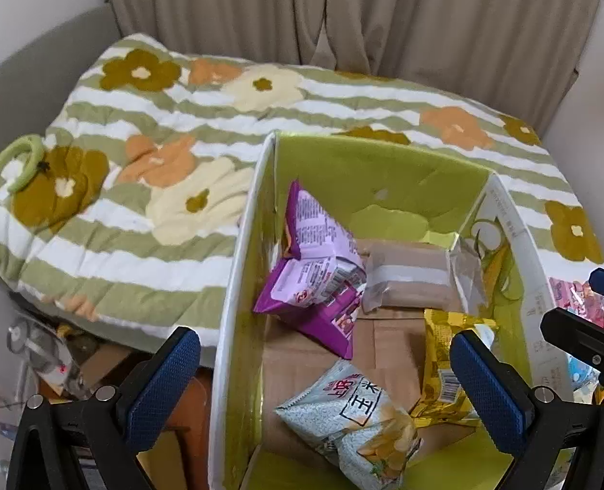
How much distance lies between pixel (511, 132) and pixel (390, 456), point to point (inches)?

49.6 inches

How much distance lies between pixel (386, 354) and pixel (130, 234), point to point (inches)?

21.1 inches

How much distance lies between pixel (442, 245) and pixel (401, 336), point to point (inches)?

5.3 inches

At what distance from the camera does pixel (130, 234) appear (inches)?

21.5 inches

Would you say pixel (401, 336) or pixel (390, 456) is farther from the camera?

pixel (401, 336)

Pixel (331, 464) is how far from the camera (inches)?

8.0 inches

